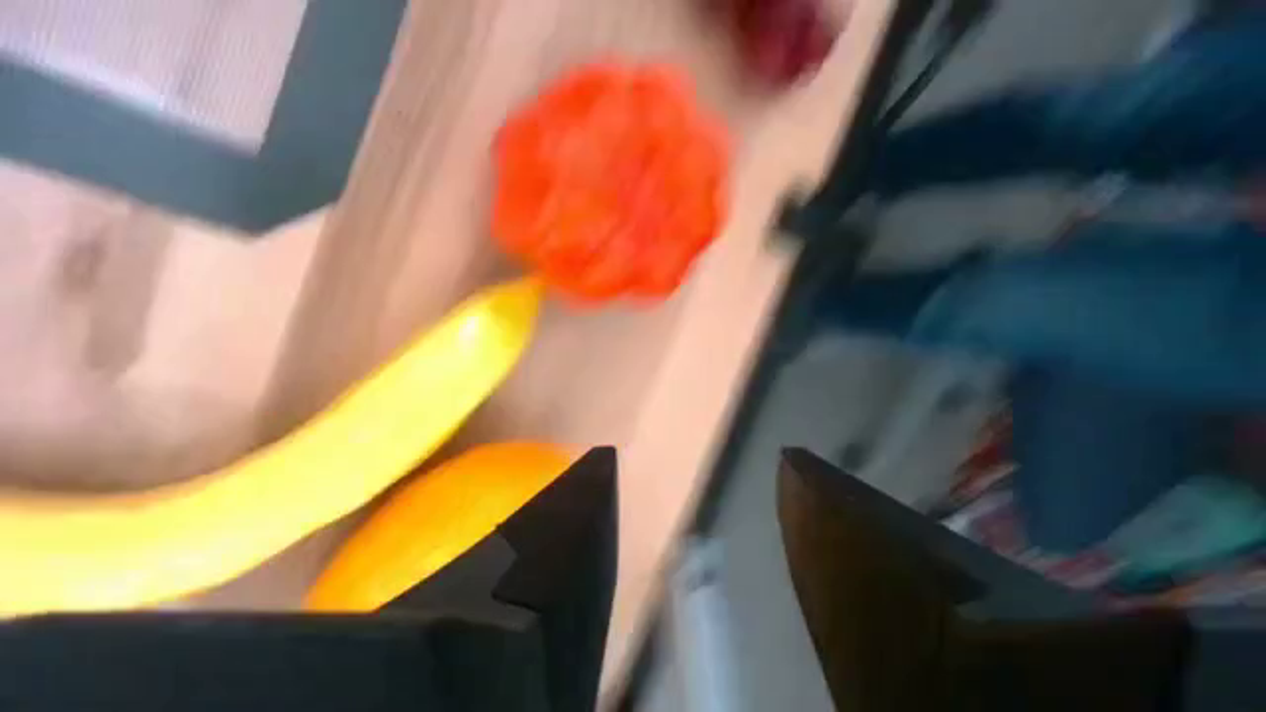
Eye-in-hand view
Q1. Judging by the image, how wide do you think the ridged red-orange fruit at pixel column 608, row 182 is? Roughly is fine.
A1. roughly 0.07 m

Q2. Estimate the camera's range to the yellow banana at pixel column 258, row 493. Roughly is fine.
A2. roughly 0.18 m

